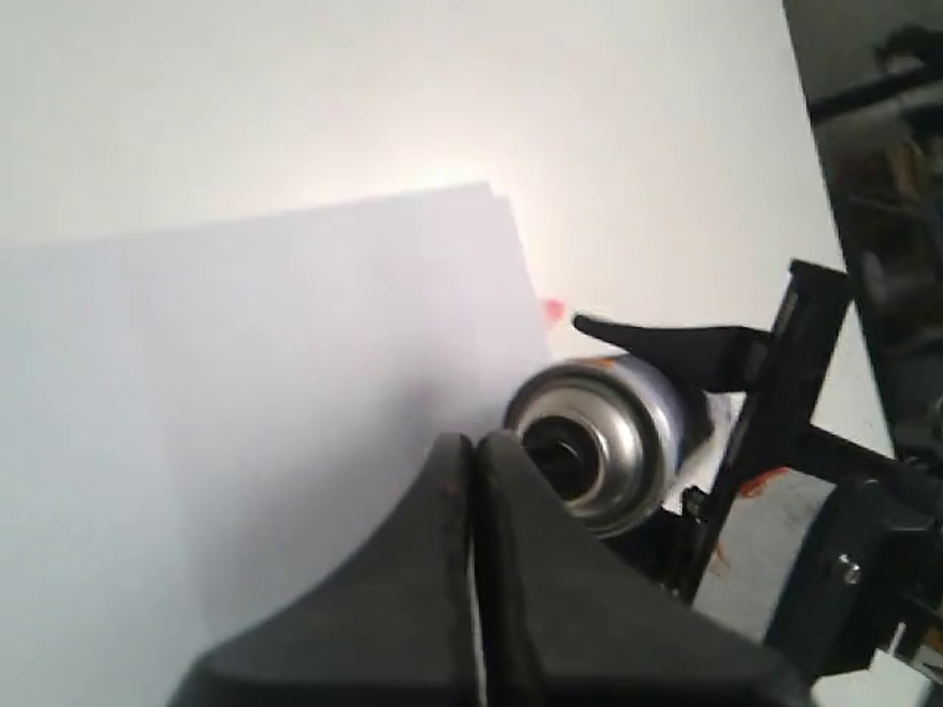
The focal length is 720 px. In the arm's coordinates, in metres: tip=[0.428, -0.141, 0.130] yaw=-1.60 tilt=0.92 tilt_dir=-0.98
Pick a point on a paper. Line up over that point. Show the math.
Paper: pixel (227, 394)
Where the gripper would land: (90, 463)
Gap right in the picture ~ 0.045 m
Gap up in the picture ~ 0.022 m
Picture right, in the arm's axes = (cos(yaw), sin(yaw)) = (cos(-1.60), sin(-1.60)) = (-0.029, -1.000)
Picture up, in the arm's axes = (-sin(yaw), cos(yaw)) = (1.000, -0.029)
Move = gap right * picture right + gap up * picture up = 0.045 * (-0.029, -1.000) + 0.022 * (1.000, -0.029) = (0.021, -0.046) m
New position = tip + move = (0.428, -0.141) + (0.021, -0.046) = (0.449, -0.187) m
Length of the move = sqrt(0.021**2 + (-0.046)**2) = 0.051 m
Already lined up (within 0.02 m)? 0.051 >= 0.02, so no
